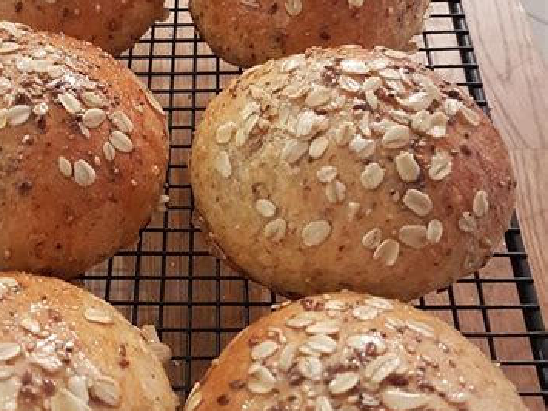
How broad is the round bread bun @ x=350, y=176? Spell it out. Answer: Nine centimetres
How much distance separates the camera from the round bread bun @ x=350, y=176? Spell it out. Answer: Thirty-nine centimetres
